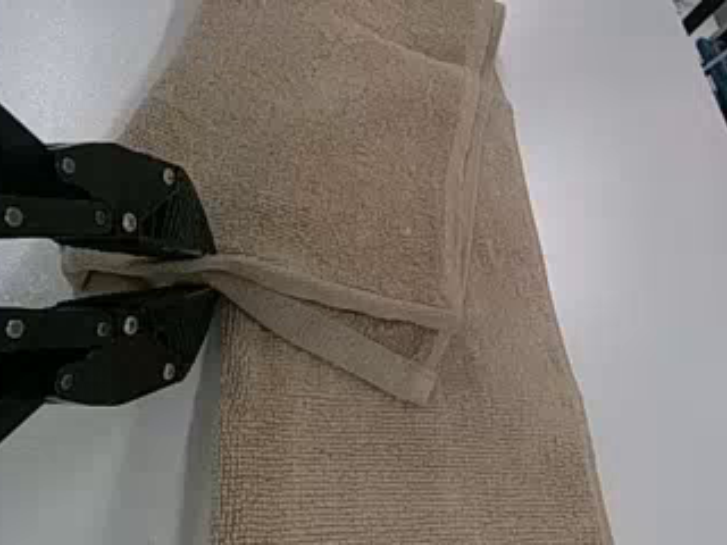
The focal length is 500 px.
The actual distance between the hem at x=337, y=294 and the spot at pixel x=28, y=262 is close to 11.7 cm.
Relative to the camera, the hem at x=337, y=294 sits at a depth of 20.4 cm.
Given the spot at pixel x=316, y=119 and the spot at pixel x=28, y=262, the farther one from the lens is the spot at pixel x=316, y=119.
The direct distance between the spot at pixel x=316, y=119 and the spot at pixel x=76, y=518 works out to 18.7 cm.
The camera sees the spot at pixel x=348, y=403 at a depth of 19.8 cm.
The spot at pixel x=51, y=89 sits 22.2 cm from the camera.
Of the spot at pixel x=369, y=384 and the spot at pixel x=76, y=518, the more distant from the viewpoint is the spot at pixel x=369, y=384.
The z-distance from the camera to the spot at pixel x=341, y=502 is 18.0 cm.
